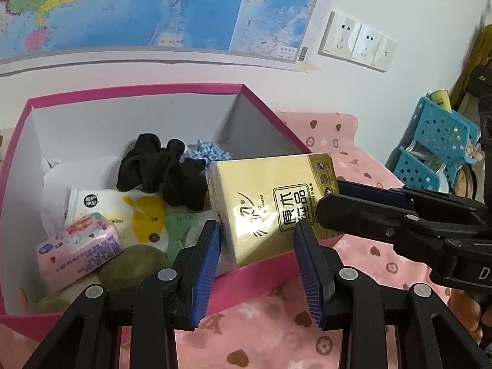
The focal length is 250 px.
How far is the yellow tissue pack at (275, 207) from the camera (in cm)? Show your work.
Real size ≈ 5.1 cm
Opposite edges: (269, 157), (281, 254)
Apparent size = √((281 − 269)² + (254 − 157)²) = 98 px
Distance from the camera = focal length × real size ÷ apparent size = 250 × 5.1 ÷ 98 = 13.0 cm
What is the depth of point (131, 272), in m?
0.157
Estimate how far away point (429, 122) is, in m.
0.749
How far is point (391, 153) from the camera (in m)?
0.884
